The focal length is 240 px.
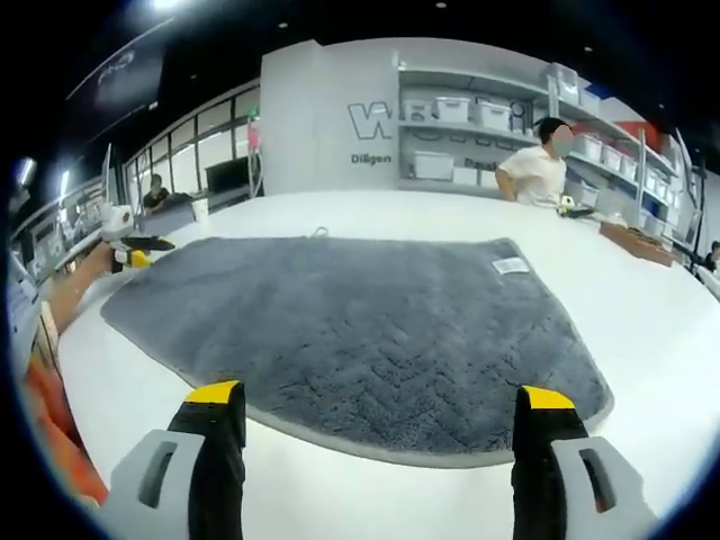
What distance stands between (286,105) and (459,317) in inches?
122.35

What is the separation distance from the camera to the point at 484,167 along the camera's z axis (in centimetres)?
229.5

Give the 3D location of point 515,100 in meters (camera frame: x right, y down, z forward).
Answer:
(1.652, -2.075, 1.787)

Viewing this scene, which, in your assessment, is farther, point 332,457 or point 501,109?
point 501,109

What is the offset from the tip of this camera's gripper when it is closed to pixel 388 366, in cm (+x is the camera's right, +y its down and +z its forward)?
(0.0, 0.9, 4.1)

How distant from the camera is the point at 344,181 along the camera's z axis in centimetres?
264.5

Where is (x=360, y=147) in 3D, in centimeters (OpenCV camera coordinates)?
(-14.4, -152.6, 245.5)

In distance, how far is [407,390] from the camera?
0.149m

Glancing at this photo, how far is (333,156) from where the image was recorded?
250.1 centimetres

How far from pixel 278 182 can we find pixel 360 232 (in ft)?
8.650

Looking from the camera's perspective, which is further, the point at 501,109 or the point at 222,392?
the point at 501,109

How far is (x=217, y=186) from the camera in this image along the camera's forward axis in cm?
298.4

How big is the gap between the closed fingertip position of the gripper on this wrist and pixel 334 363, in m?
0.059

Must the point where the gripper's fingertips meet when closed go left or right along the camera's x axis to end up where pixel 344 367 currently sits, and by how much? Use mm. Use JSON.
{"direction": "left", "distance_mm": 32}

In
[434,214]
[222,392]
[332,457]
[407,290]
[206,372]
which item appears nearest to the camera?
[222,392]

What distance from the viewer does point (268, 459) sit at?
0.342 ft

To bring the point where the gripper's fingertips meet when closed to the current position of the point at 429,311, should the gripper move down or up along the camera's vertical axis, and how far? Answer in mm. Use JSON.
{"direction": "up", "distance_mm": 25}

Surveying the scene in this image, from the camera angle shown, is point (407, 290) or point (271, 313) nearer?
point (271, 313)

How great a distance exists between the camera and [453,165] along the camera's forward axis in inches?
81.29

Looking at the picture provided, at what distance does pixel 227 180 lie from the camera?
9.550 ft

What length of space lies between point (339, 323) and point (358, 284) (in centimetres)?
7.3

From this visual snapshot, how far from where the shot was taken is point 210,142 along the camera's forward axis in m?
2.982

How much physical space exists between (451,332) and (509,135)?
7.419 ft

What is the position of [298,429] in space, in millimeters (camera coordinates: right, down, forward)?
(-48, 96, 125)

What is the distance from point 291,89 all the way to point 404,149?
1.605m

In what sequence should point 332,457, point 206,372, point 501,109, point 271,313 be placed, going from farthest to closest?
point 501,109 > point 271,313 > point 206,372 > point 332,457

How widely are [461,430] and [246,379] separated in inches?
6.15
